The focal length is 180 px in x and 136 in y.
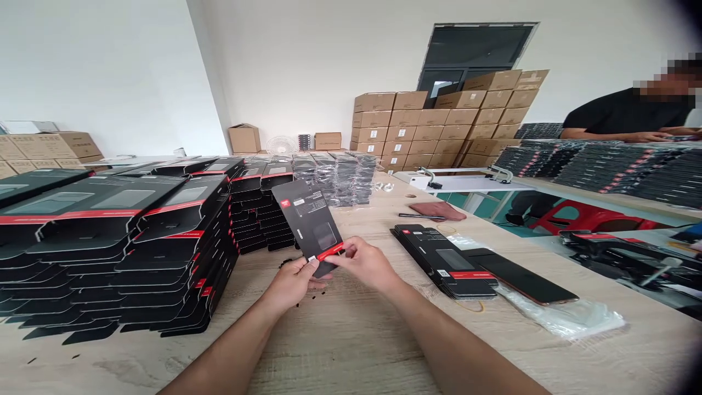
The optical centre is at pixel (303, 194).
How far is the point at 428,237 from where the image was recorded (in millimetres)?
481

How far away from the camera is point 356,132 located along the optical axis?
7.296 feet

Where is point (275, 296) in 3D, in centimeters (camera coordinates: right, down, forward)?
(-4.3, 21.1, 27.3)

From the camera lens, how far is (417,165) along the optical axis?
2501mm

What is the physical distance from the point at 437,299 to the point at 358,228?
0.287m

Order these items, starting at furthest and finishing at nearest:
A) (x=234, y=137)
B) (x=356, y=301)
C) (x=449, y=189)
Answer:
(x=234, y=137)
(x=449, y=189)
(x=356, y=301)

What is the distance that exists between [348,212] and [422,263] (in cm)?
32.5

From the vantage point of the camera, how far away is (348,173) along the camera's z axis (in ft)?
2.157

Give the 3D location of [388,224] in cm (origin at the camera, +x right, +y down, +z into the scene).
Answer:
(30.2, 13.9, 61.1)

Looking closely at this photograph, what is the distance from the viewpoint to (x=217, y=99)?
6.327 feet

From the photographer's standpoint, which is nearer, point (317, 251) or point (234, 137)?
point (317, 251)

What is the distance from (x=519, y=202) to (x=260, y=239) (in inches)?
109.18

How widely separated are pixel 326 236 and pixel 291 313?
193 mm

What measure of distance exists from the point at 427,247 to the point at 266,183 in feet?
1.502

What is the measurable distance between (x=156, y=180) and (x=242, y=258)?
1.042 ft

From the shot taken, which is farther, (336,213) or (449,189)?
(449,189)

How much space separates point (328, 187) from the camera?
680 millimetres

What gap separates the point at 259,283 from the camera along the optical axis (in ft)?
1.291

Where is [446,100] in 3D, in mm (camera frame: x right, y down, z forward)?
(1769, -1546, 2155)

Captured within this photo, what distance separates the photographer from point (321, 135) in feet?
7.849

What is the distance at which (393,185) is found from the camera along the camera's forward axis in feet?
3.207

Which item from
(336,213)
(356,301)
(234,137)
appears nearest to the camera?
(356,301)

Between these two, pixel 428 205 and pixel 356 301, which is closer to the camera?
pixel 356 301
